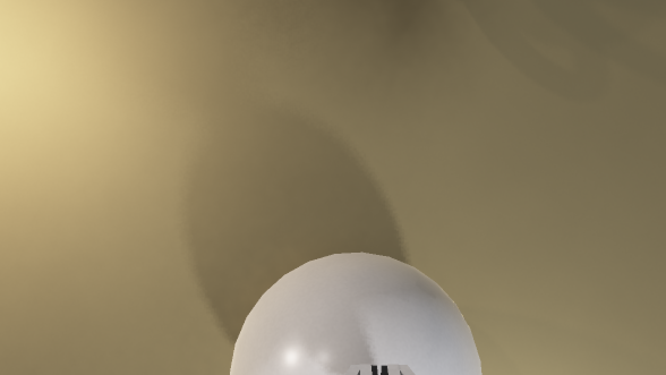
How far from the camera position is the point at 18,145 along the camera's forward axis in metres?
0.194

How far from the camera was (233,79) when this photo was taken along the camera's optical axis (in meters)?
0.201

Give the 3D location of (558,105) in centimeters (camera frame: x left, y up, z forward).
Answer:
(-8.0, 2.9, 20.4)

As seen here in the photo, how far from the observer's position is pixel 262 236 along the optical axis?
7.58 inches

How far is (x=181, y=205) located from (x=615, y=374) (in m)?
0.156

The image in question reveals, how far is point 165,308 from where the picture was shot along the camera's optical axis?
0.616 feet

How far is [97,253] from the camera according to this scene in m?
0.190

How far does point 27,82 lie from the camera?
19.8 centimetres

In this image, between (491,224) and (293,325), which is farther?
(491,224)

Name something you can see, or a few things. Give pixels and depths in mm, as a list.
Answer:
- ball (353, 329): 127 mm

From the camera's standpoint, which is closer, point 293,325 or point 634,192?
point 293,325

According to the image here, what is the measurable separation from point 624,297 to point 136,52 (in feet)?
0.617

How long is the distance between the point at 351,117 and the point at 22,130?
11.2 cm

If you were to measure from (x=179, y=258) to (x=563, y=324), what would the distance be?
0.130 m

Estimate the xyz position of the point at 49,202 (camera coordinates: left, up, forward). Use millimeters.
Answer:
(95, -5, 192)

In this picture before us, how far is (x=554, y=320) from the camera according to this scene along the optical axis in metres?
0.192

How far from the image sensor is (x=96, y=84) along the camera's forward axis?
0.199 meters
